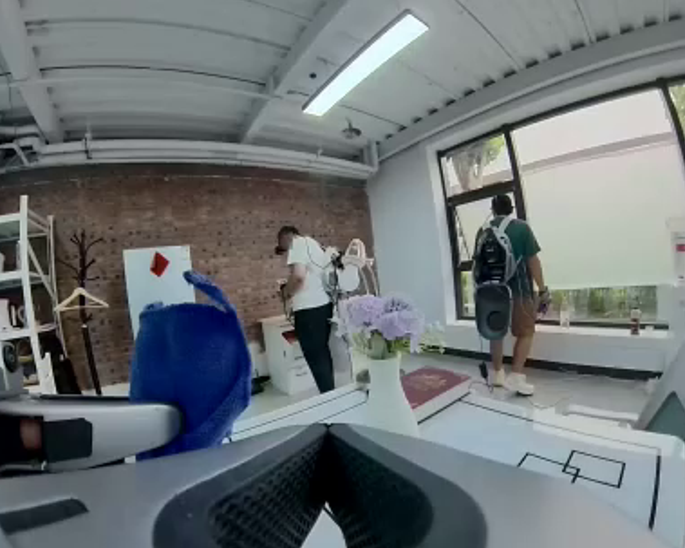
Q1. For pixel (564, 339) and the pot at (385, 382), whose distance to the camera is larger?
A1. Pixel (564, 339).

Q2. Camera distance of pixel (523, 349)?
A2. 2.06 meters.

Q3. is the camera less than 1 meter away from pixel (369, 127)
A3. Nope.

